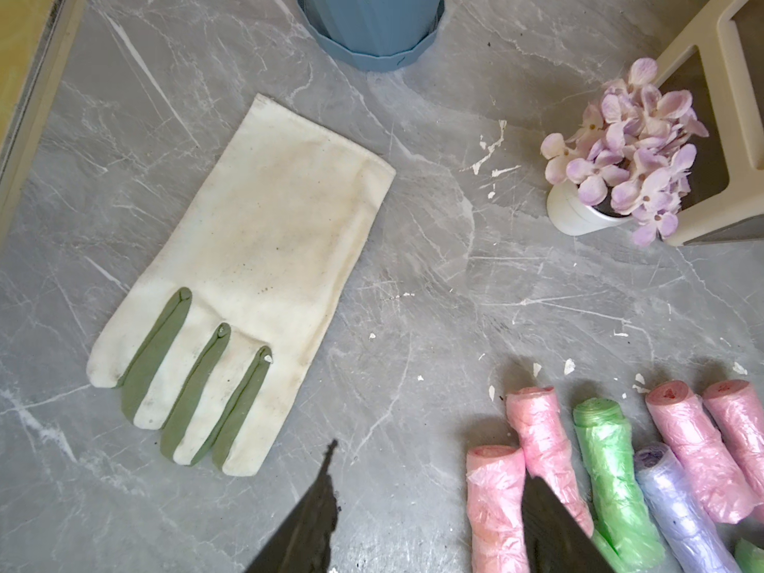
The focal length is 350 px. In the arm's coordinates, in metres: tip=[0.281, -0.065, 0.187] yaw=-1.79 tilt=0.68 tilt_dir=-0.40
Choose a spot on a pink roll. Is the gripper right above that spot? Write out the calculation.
Pink roll: at (493, 524)
Where the gripper would land: (391, 416)
Offset right in the image ≈ 0.070 m
Offset up in the image ≈ -0.065 m
Image right, in the arm's axes = (cos(yaw), sin(yaw)) = (cos(-1.79), sin(-1.79)) = (-0.217, -0.976)
Image up, in the arm's axes = (-sin(yaw), cos(yaw)) = (0.976, -0.217)
Move = offset right × image right + offset up × image up = 0.070 × (-0.217, -0.976) + (-0.065) × (0.976, -0.217) = (-0.079, -0.054) m
New position = tip + move = (0.281, -0.065) + (-0.079, -0.054) = (0.202, -0.119) m
Length of the move = √((-0.079)² + (-0.054)²) = 0.096 m
Lined up (within 0.02 m)? 0.096 ≥ 0.02, so no
